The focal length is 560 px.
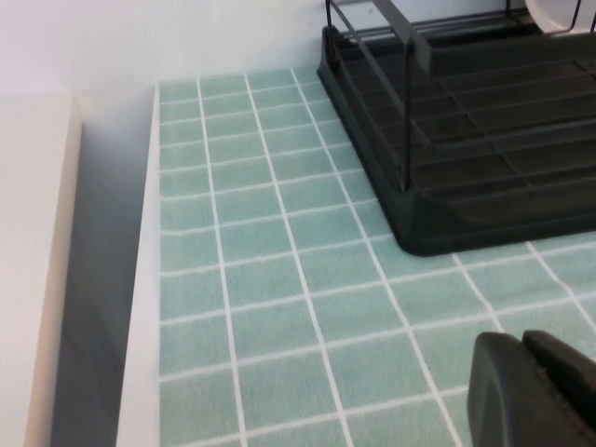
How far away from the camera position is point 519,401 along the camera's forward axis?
3.38 inches

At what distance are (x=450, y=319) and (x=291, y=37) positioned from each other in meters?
0.38

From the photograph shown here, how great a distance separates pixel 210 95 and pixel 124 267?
27.2 centimetres

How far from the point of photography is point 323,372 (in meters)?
0.31

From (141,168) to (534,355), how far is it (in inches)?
23.71

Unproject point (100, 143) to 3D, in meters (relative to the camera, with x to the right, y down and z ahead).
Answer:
(-0.220, -0.094, 0.628)

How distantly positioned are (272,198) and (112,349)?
0.48 meters

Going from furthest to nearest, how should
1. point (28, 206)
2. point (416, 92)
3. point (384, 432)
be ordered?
point (416, 92) > point (28, 206) > point (384, 432)

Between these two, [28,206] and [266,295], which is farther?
[28,206]

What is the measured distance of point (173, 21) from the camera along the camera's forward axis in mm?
569

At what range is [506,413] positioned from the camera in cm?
8.6

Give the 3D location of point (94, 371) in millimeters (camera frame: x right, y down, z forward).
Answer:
(-292, 202, 811)

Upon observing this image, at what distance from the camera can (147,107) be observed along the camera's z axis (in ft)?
2.02

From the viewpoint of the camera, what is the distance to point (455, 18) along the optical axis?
61.8 cm

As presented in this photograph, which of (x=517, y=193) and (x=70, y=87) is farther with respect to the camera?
(x=70, y=87)

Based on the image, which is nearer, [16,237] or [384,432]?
[384,432]

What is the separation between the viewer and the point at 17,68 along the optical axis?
22.41 inches

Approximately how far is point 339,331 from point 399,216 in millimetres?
95

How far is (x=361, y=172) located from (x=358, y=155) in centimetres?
2.1

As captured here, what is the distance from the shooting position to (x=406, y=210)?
37.1cm

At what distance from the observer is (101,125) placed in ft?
2.02

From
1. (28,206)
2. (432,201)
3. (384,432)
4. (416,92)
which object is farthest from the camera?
(416,92)

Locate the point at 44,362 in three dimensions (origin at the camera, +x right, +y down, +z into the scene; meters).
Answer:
(-0.151, 0.079, 0.337)
